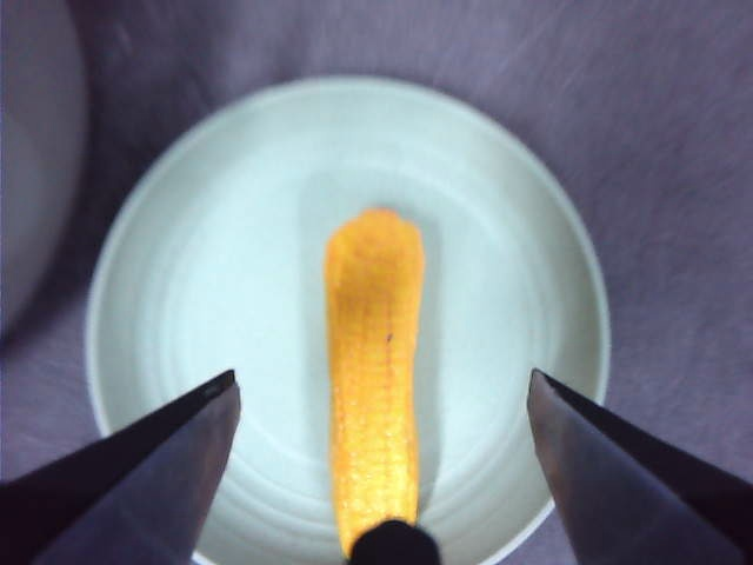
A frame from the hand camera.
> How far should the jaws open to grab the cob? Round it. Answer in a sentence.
In reality, the cob is 3 centimeters wide.
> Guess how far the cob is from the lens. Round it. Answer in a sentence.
The distance between the lens and the cob is 19 centimeters.
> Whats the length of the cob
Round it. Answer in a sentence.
The estimated length of the cob is 12 centimeters.
